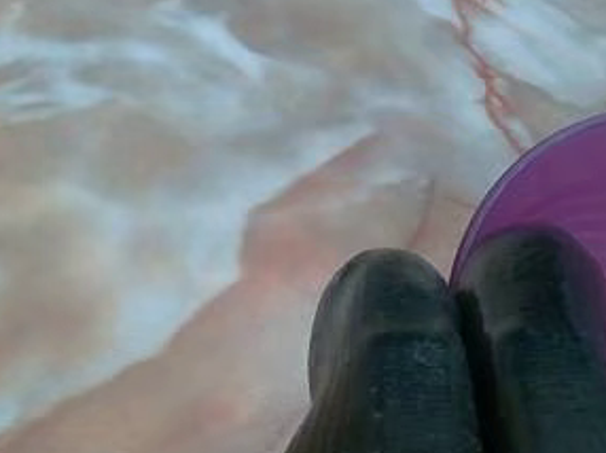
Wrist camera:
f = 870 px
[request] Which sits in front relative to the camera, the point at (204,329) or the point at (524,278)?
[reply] point at (524,278)
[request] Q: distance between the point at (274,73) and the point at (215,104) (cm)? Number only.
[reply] 2.5
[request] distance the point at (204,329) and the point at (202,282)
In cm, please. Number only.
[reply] 1.3
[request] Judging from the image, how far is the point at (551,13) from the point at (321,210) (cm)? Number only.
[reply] 14.8
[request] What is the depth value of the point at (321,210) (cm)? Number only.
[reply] 22.8
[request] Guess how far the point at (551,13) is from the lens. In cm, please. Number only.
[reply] 31.7
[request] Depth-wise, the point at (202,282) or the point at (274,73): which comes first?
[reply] point at (202,282)
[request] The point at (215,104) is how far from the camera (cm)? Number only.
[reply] 24.5
